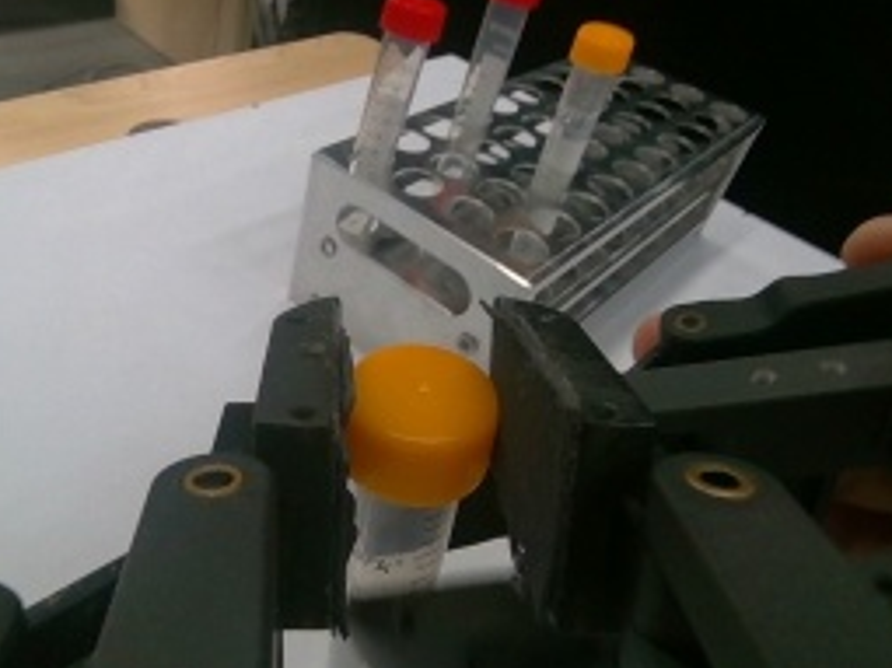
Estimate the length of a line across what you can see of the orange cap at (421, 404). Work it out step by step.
Real span ≈ 1.9 cm
Edges: (421, 347), (421, 505)
Span in pixels = 505 − 347 = 158 px
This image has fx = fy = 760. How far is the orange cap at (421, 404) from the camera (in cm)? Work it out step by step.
Depth = focal length × real span ÷ span in pixels = 760 × 1.9 ÷ 158 = 9.1 cm
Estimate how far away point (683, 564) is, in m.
0.060
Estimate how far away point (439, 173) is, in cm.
29.5
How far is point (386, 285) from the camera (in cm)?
29.6
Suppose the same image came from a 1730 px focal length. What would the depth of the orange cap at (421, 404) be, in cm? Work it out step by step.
Depth = focal length × real span ÷ span in pixels = 1730 × 1.9 ÷ 158 = 20.8 cm
